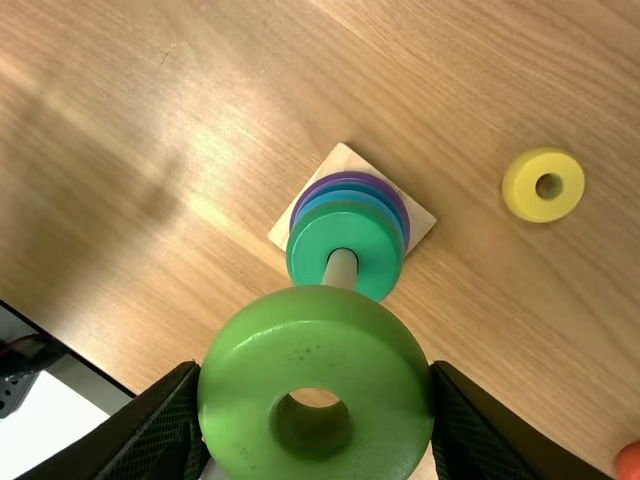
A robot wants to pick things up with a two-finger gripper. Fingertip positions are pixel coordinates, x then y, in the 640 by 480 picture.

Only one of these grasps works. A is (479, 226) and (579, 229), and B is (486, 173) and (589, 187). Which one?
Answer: B

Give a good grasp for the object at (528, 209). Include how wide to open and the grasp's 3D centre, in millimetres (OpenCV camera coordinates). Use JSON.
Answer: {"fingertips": [[519, 232], [554, 130]], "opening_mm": 70, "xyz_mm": [150, -40, 259]}

